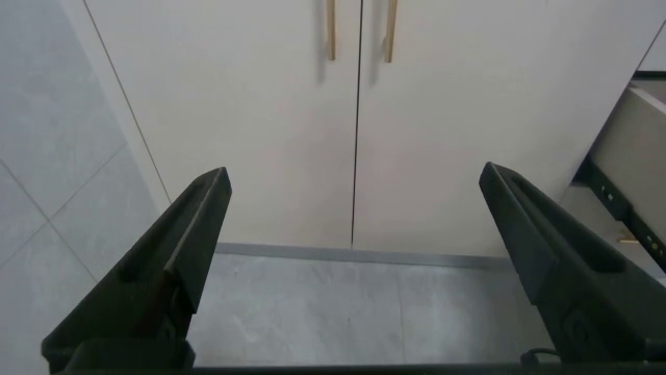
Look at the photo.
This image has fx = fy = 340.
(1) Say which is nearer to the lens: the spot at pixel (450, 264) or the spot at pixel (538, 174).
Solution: spot at pixel (538, 174)
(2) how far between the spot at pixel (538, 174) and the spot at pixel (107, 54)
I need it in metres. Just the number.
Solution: 0.766
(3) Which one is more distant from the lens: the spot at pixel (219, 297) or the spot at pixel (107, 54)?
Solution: spot at pixel (219, 297)
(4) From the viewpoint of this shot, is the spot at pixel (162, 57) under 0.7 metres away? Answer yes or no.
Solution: Yes
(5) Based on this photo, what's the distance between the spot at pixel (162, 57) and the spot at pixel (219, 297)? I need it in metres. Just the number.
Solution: 0.547
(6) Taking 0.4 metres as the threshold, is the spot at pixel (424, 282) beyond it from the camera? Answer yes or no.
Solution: Yes
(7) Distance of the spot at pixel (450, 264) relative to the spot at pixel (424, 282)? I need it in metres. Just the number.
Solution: 0.090
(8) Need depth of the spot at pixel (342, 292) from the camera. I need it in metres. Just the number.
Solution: 0.828
